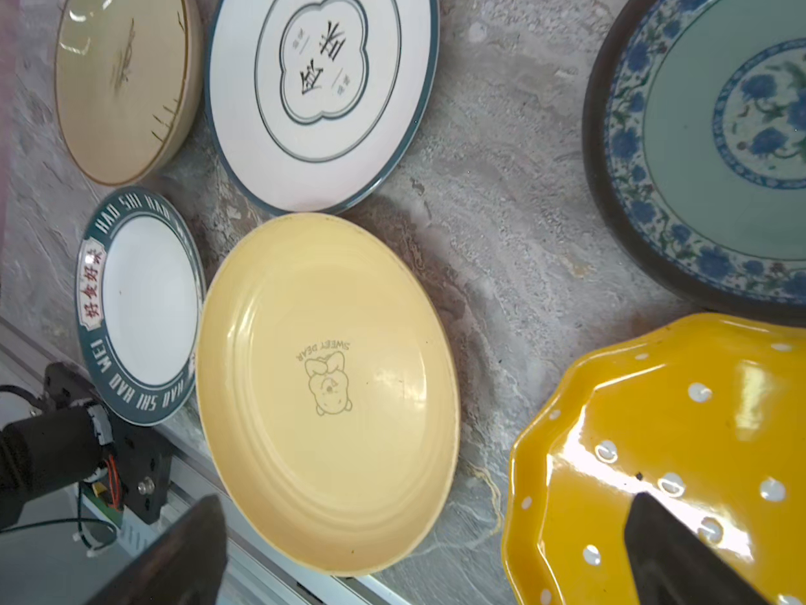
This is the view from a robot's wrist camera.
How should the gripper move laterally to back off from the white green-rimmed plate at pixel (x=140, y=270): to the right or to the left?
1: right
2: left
1
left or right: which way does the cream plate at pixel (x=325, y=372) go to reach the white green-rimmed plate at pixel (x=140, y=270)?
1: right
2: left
2
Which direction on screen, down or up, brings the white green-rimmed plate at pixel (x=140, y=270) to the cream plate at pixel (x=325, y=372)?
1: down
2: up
1
